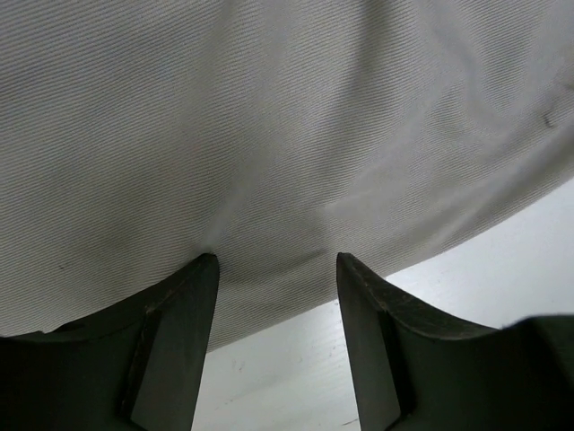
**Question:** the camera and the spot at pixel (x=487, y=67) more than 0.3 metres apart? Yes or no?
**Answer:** no

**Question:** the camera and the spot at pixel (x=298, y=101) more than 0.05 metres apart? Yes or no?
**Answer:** yes

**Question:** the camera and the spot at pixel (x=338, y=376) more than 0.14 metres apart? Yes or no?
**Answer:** yes

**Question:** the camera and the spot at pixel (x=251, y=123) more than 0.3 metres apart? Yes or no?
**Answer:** no

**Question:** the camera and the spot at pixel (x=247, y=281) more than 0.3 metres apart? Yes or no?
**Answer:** no

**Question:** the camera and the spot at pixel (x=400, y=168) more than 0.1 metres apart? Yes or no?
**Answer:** yes

